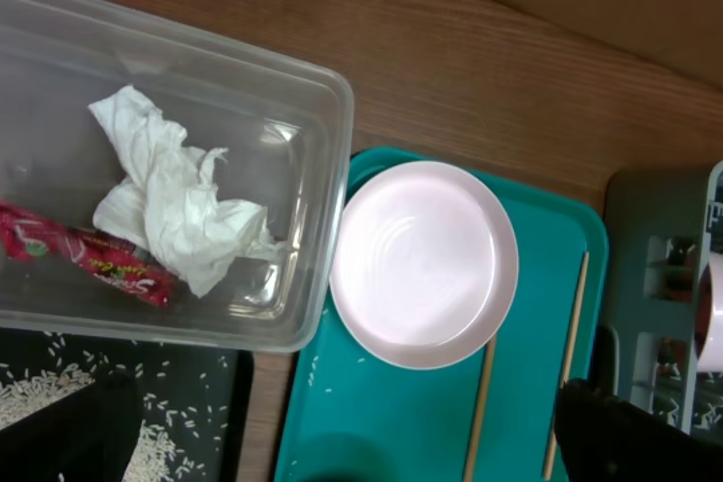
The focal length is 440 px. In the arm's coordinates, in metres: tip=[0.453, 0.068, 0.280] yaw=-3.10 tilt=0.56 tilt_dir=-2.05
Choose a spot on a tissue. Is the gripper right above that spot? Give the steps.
Tissue: at (159, 209)
Where the gripper would land: (250, 289)
Offset right in the picture ≈ -0.067 m
Offset up in the picture ≈ 0.061 m
Picture right, in the arm's axes = (cos(yaw), sin(yaw)) = (cos(-3.10), sin(-3.10)) = (-0.999, -0.042)
Picture up, in the arm's axes = (-sin(yaw), cos(yaw)) = (0.042, -0.999)
Move = offset right × picture right + offset up × picture up = -0.067 × (-0.999, -0.042) + 0.061 × (0.042, -0.999) = (0.069, -0.058) m
Target = tip + move = (0.453, 0.068) + (0.069, -0.058) = (0.522, 0.010) m
Length of the move = √(0.069² + (-0.058)²) = 0.090 m
Lined up (within 0.02 m)? 0.090 ≥ 0.02, so no
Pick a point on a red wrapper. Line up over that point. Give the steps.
Red wrapper: at (32, 236)
Where the gripper would land: (250, 289)
Offset right in the picture ≈ -0.151 m
Offset up in the picture ≈ 0.041 m
Picture right, in the arm's axes = (cos(yaw), sin(yaw)) = (cos(-3.10), sin(-3.10)) = (-0.999, -0.042)
Picture up, in the arm's axes = (-sin(yaw), cos(yaw)) = (0.042, -0.999)
Move = offset right × picture right + offset up × picture up = -0.151 × (-0.999, -0.042) + 0.041 × (0.042, -0.999) = (0.153, -0.035) m
Target = tip + move = (0.453, 0.068) + (0.153, -0.035) = (0.606, 0.033) m
Length of the move = √(0.153² + (-0.035)²) = 0.157 m
Lined up before moving (within 0.02 m)? 0.157 ≥ 0.02, so no
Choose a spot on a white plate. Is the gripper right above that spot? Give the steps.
White plate: at (425, 272)
Where the gripper would land: (250, 289)
Offset right in the picture ≈ 0.159 m
Offset up in the picture ≈ 0.013 m
Picture right, in the arm's axes = (cos(yaw), sin(yaw)) = (cos(-3.10), sin(-3.10)) = (-0.999, -0.042)
Picture up, in the arm's axes = (-sin(yaw), cos(yaw)) = (0.042, -0.999)
Move = offset right × picture right + offset up × picture up = 0.159 × (-0.999, -0.042) + 0.013 × (0.042, -0.999) = (-0.158, -0.020) m
Target = tip + move = (0.453, 0.068) + (-0.158, -0.020) = (0.295, 0.048) m
Length of the move = √((-0.158)² + (-0.020)²) = 0.159 m
Lined up (within 0.02 m)? 0.159 ≥ 0.02, so no
